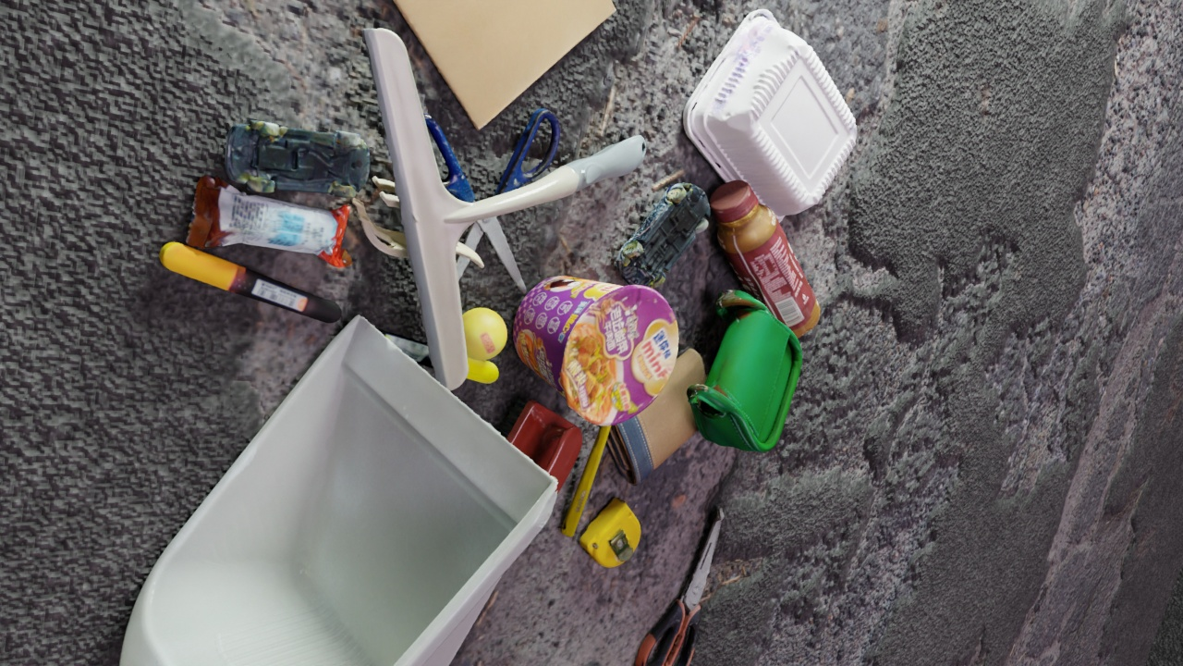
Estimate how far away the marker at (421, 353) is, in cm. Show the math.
Edge pixels: (388, 339), (497, 369)
Real span across the line of sight ~ 8.6 cm
Apparent span = sqrt((497 - 388)**2 + (369 - 339)**2) = 113 px
Focal length ~ 850 px
Distance = focal length * real span / apparent span = 850 * 8.6 / 113 = 64.7 cm
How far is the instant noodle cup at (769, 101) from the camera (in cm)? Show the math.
Edge pixels: (709, 68), (844, 163)
Real span across the line of sight ~ 15.0 cm
Apparent span = sqrt((844 - 709)**2 + (163 - 68)**2) = 165 px
Distance = focal length * real span / apparent span = 850 * 15.0 / 165 = 77.3 cm
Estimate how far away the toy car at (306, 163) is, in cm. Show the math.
Edge pixels: (225, 152), (369, 171)
Real span across the line of sight ~ 9.2 cm
Apparent span = sqrt((369 - 225)**2 + (171 - 152)**2) = 145 px
Distance = focal length * real span / apparent span = 850 * 9.2 / 145 = 53.9 cm
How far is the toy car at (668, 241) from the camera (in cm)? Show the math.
Edge pixels: (700, 188), (627, 283)
Real span across the line of sight ~ 10.4 cm
Apparent span = sqrt((700 - 627)**2 + (283 - 188)**2) = 120 px
Distance = focal length * real span / apparent span = 850 * 10.4 / 120 = 73.7 cm
